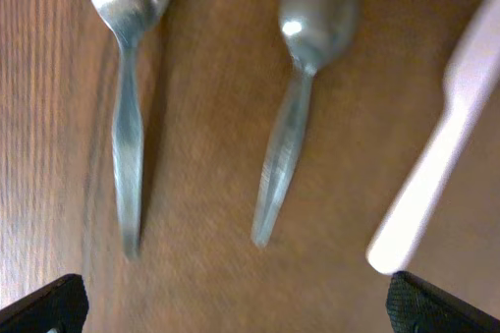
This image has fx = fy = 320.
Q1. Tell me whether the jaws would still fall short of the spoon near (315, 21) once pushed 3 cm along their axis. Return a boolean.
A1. true

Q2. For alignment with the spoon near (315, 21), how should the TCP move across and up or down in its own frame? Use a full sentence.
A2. The gripper should go 0.034 m to the right and 0.073 m up.

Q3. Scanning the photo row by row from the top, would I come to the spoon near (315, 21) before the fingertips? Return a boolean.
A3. True.

